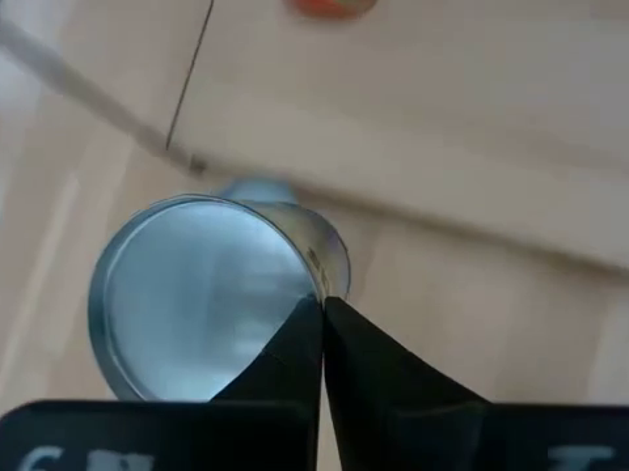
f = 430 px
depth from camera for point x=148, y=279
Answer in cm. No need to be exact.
11
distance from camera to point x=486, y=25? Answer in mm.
250
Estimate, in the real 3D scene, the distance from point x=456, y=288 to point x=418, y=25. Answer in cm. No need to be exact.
16
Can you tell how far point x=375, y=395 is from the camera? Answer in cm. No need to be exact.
6
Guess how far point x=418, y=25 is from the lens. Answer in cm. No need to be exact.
25
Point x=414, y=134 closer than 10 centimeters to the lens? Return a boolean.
false
